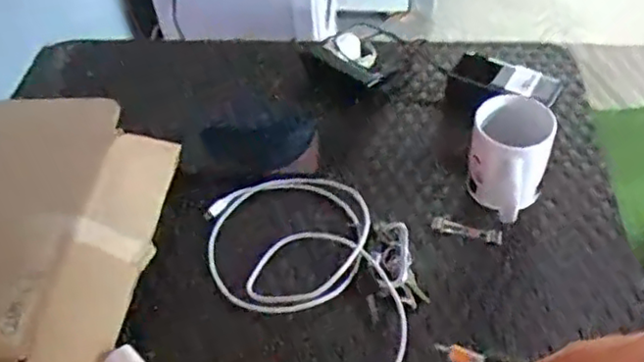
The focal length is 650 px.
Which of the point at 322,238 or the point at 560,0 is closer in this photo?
the point at 322,238

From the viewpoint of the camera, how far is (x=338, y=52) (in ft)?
2.721

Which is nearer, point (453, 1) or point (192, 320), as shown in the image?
point (192, 320)

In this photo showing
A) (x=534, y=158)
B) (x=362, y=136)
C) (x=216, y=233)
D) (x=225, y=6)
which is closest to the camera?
(x=534, y=158)

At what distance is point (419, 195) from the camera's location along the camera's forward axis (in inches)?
28.62

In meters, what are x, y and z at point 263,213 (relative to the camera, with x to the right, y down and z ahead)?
(-0.062, 0.035, 0.704)

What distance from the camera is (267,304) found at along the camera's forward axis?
62.3 centimetres

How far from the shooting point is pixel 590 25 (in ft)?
5.892

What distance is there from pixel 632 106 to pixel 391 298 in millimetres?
1283

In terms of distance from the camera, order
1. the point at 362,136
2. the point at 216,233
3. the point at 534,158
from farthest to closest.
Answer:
the point at 362,136 → the point at 216,233 → the point at 534,158

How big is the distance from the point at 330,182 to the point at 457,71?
0.739 ft

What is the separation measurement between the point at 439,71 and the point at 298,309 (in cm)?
36.7

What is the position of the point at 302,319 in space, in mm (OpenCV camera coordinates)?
(-18, 131, 620)

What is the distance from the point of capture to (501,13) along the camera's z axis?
5.830 ft

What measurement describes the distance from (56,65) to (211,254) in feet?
1.204

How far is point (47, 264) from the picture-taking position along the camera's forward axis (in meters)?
0.599

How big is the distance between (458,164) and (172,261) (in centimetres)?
33.3

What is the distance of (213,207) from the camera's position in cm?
70.0

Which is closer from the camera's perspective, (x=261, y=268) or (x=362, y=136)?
(x=261, y=268)

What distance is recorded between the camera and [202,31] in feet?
4.528

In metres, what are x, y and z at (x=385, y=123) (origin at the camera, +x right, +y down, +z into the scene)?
(0.076, -0.069, 0.775)

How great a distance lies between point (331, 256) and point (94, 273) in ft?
0.726

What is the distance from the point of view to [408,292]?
0.628 metres
